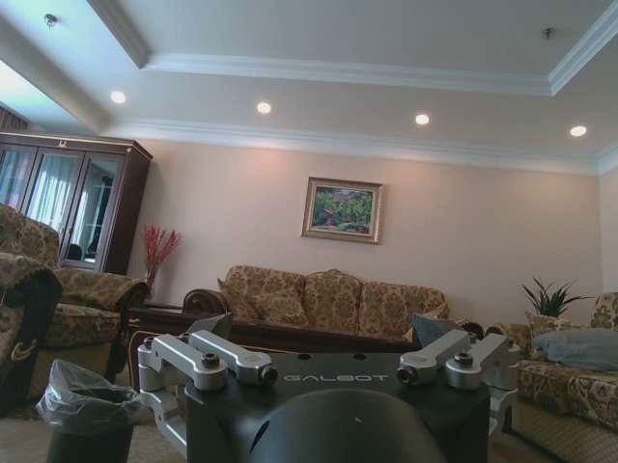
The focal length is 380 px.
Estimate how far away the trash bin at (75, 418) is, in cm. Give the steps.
True span ≈ 27.7 cm
Opposite edges: (37, 404), (131, 439)
Span in the image = sqrt((131 - 37)^2 + (439 - 404)^2) = 100 px
Depth = focal length * true span / span in the image = 380 * 27.7 / 100 = 105.3 cm
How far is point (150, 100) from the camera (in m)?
3.90
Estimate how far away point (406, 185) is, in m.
3.96
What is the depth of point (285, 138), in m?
4.17
